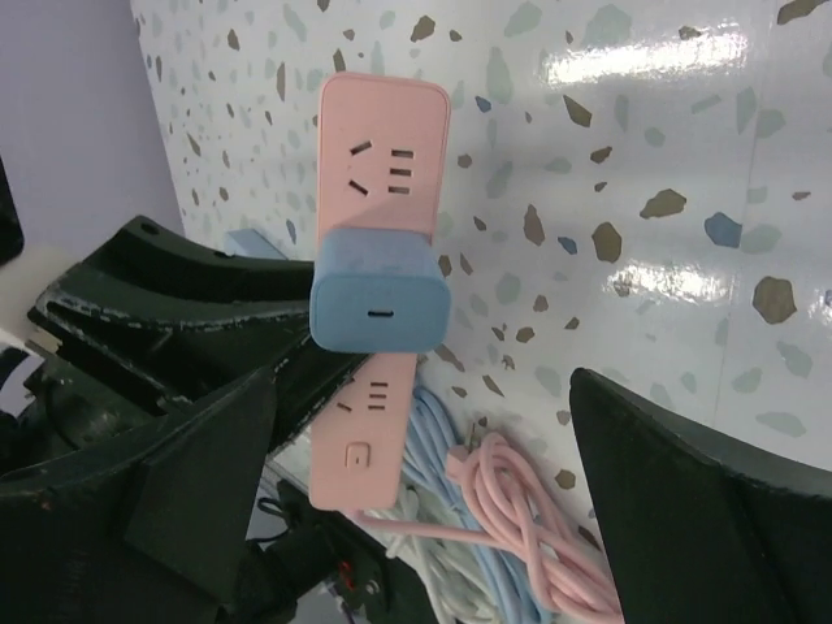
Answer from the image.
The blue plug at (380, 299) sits 0.027 m from the gripper's fingertips.
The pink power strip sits 0.083 m from the gripper's fingertips.
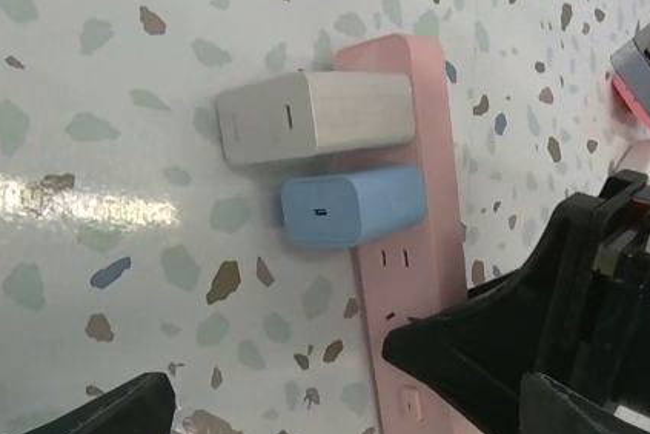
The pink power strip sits 0.122 m from the gripper's fingertips.
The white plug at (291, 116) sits 0.103 m from the gripper's fingertips.
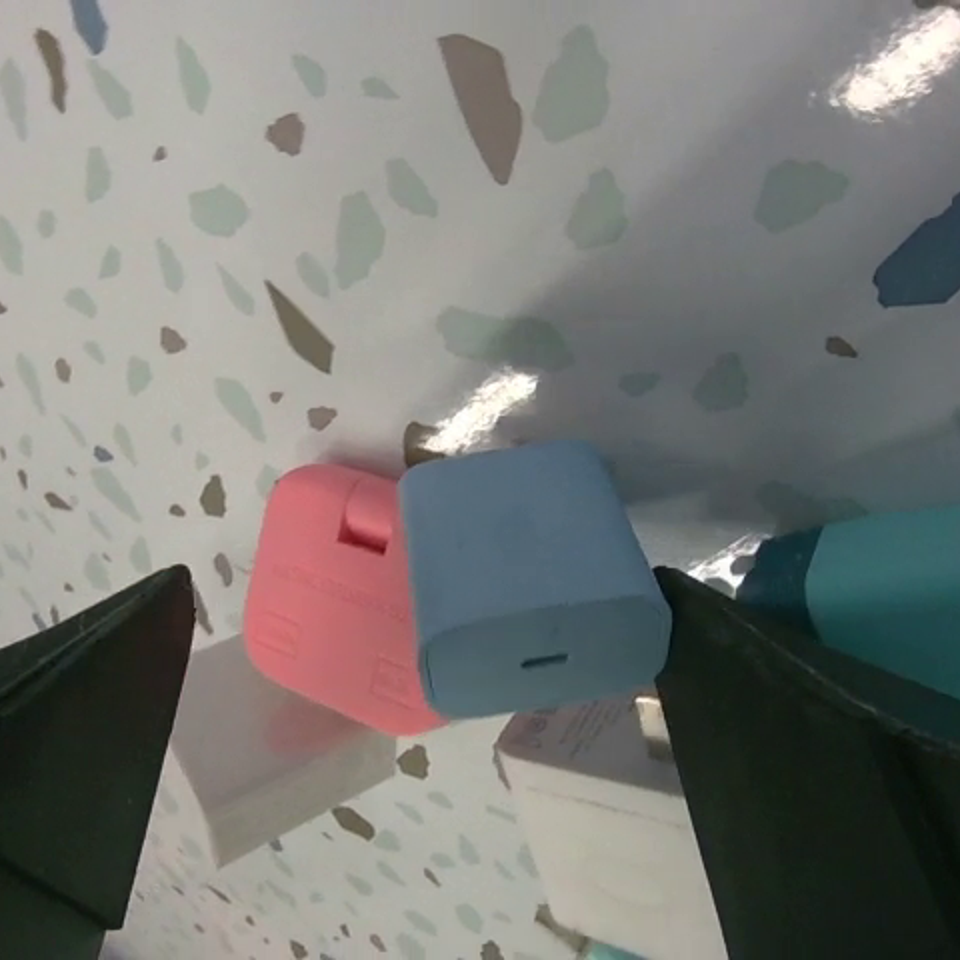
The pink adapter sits 0.046 m from the gripper's fingertips.
